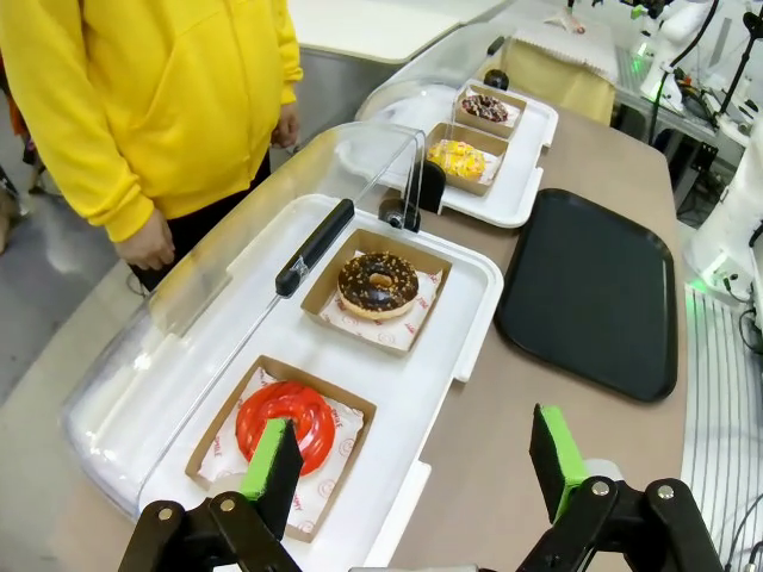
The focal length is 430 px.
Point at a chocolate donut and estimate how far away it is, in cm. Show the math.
Position in the image: (377, 280)
Edges: (339, 286), (417, 286)
Span in pixels = 417 − 339 = 78 px
Actual span ≈ 9.1 cm
Depth = focal length × actual span ÷ span in pixels = 430 × 9.1 ÷ 78 = 50.2 cm
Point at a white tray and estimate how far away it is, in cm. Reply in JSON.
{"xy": [407, 387], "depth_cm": 44.6}
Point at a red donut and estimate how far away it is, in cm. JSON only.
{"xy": [290, 399], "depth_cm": 38.7}
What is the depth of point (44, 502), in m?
0.96
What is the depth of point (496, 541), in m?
0.35
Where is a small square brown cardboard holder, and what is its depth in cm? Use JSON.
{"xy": [279, 370], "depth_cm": 41.8}
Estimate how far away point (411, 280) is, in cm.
50.4
